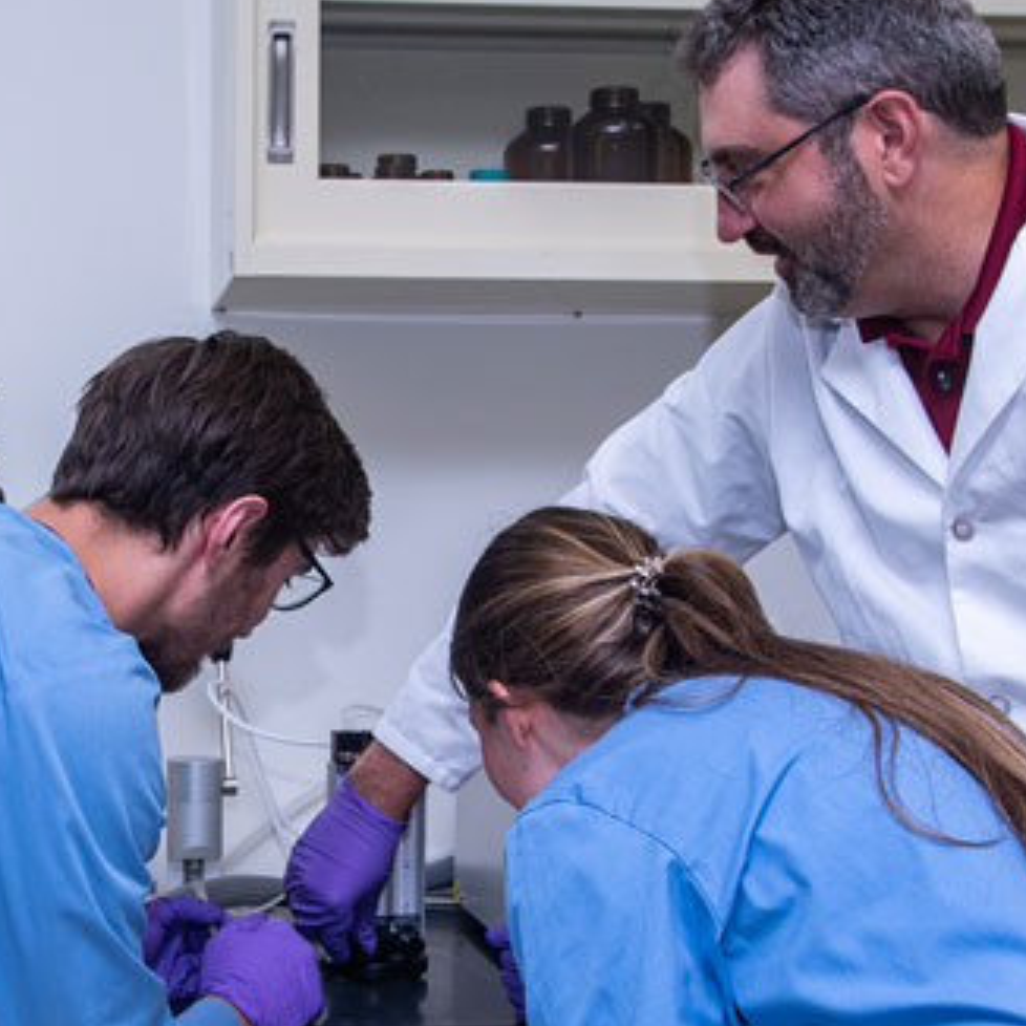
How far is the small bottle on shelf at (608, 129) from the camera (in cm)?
181.0
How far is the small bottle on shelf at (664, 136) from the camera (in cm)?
180.6
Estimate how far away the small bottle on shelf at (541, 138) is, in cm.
181.2
